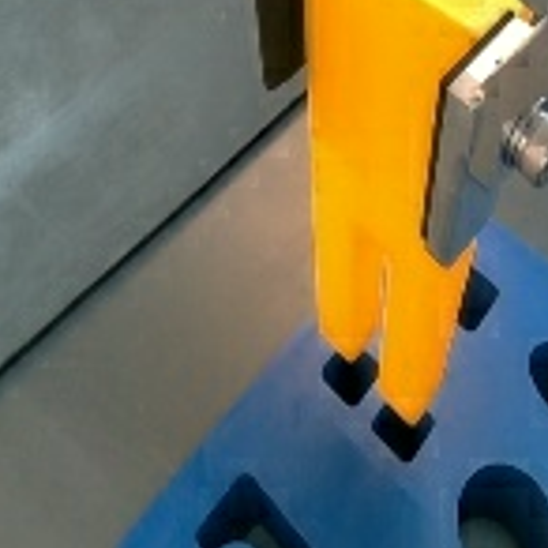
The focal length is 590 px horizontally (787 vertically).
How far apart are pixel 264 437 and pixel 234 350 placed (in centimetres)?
8.6

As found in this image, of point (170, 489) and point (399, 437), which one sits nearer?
point (170, 489)

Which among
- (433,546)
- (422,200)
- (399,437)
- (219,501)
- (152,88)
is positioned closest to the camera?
(422,200)

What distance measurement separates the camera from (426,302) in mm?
176

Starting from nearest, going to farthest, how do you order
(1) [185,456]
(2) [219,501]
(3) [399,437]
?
(2) [219,501]
(3) [399,437]
(1) [185,456]

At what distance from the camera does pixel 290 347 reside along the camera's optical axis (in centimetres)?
29.9

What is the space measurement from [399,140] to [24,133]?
0.298 metres

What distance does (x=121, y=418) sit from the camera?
0.345 m

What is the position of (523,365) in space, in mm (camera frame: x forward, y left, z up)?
(279, -124, -34)

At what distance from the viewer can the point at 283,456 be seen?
0.272 meters

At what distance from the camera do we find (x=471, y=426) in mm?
268

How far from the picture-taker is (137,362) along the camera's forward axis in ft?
1.187

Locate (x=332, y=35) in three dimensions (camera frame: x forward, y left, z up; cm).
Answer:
(14.1, -1.4, 4.4)

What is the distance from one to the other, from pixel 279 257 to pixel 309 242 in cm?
2.2

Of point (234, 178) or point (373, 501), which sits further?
point (234, 178)

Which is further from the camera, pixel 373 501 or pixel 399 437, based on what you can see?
pixel 399 437

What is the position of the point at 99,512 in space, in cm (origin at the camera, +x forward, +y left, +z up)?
(32.1, 9.0, -9.4)

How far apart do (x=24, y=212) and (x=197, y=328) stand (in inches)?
4.62

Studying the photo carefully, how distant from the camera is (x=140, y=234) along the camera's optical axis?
39.8 centimetres

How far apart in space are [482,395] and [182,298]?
19.3cm

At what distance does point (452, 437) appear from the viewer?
267 mm

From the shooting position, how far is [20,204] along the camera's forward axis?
0.371 m

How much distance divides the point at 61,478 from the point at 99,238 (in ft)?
0.376
